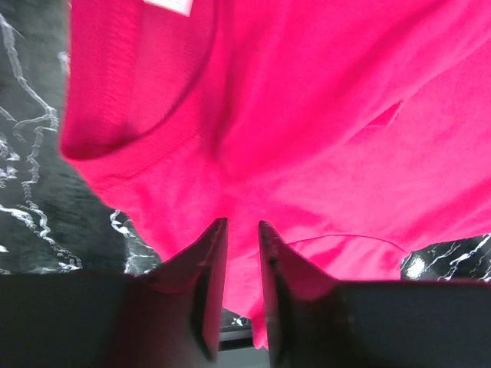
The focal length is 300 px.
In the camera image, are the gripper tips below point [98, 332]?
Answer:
no
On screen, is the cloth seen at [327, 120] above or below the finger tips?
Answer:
above
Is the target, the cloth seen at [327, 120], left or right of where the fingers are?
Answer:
right
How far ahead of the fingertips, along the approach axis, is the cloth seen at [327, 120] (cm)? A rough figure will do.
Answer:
6 cm
